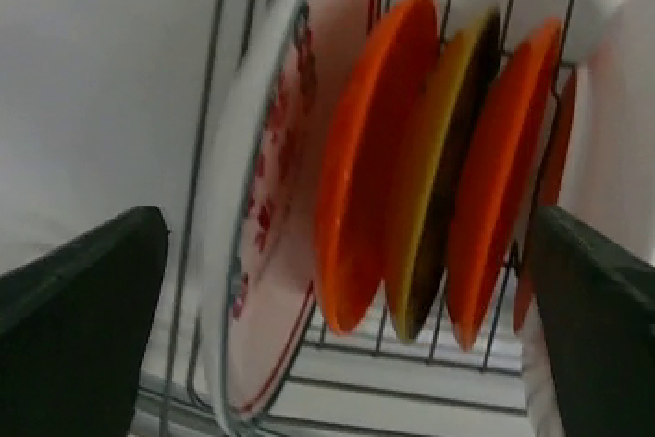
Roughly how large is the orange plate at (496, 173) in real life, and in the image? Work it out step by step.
Real size ≈ 11.2 cm
Opposite edges: (453, 324), (537, 31)
Size in pixels = √((537 - 453)² + (324 - 31)²) = 305 px
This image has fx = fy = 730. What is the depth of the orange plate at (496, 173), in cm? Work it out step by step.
Depth = focal length × real size / size in pixels = 730 × 11.2 / 305 = 26.8 cm
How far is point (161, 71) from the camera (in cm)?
37.1
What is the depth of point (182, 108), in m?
0.375
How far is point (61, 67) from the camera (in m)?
0.368
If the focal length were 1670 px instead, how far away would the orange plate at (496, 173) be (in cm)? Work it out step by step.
Depth = focal length × real size / size in pixels = 1670 × 11.2 / 305 = 61.3 cm
